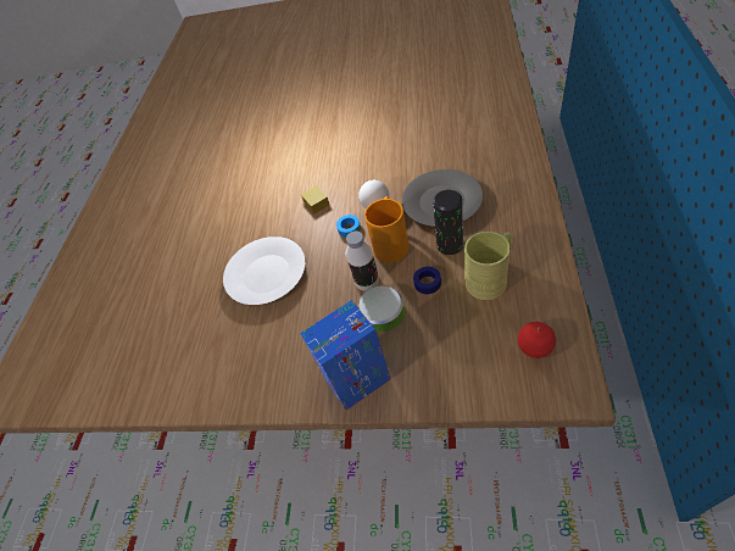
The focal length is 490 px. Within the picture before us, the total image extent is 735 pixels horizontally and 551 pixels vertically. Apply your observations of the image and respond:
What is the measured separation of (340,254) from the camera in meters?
1.036

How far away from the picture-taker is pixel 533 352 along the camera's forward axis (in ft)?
2.605

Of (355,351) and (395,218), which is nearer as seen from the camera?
(355,351)

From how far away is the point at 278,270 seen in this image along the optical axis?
1034 mm

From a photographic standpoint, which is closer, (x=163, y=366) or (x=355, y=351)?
(x=355, y=351)

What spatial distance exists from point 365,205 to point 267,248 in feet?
0.755

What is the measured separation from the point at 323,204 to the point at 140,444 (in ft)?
3.499

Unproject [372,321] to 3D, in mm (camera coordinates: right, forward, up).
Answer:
(9, 883, -82)

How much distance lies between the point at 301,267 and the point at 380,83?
2.192 ft

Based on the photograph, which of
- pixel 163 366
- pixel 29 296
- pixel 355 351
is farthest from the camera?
pixel 29 296

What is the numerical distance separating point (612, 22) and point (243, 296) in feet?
4.408

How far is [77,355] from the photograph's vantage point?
39.17 inches

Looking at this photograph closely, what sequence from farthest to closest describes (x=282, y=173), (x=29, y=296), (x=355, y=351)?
(x=29, y=296) > (x=282, y=173) > (x=355, y=351)

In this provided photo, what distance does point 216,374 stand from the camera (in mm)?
911

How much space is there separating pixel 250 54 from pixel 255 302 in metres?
1.026

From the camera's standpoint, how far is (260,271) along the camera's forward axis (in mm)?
1041

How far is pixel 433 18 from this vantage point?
1.551 meters

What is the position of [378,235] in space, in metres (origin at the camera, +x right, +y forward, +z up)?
(0.021, 0.939, 0.075)

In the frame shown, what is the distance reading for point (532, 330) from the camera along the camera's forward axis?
796mm

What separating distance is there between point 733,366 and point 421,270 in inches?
24.45

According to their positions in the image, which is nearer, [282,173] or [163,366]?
[163,366]

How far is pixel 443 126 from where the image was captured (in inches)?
48.39

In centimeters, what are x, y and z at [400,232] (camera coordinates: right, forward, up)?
(6.3, 94.4, 8.3)
